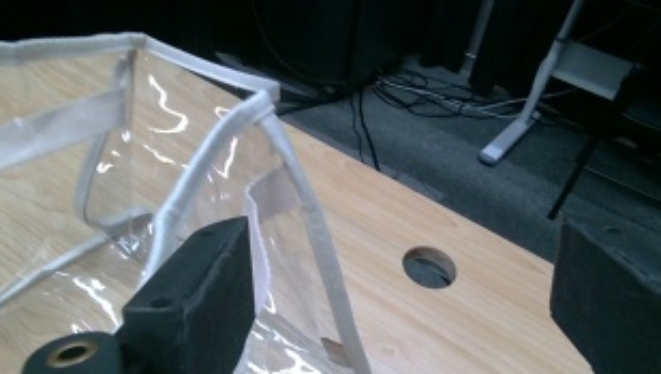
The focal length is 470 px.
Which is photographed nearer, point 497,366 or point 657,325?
point 657,325

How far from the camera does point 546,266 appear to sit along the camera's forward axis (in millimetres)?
419

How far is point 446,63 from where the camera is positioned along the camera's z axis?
203.9 cm

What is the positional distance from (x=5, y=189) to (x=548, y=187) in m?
1.496

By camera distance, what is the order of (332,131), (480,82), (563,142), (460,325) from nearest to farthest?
1. (460,325)
2. (332,131)
3. (563,142)
4. (480,82)

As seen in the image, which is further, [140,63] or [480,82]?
[480,82]

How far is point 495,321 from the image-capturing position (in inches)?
14.35

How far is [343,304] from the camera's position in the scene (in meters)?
0.253

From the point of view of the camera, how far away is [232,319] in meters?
0.085

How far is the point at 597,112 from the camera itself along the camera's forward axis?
1727 mm

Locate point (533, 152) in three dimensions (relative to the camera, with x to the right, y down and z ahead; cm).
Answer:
(74.6, -12.5, 166.3)

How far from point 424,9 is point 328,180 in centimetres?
165.5

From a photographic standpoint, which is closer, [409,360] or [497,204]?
[409,360]

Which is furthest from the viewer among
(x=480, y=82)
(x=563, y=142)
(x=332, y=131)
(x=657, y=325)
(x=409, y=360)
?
(x=480, y=82)

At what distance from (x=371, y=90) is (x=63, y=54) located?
1.628m

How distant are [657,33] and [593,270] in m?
1.303

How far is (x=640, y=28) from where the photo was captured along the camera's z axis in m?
1.497

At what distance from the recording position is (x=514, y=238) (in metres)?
1.314

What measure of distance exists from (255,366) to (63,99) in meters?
0.211

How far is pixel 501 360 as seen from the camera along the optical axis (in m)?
0.339

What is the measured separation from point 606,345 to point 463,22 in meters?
2.032

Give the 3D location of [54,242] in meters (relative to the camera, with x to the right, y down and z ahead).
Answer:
(-0.216, 0.044, 0.378)

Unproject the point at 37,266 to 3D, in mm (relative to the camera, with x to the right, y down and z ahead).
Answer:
(-219, 60, 359)
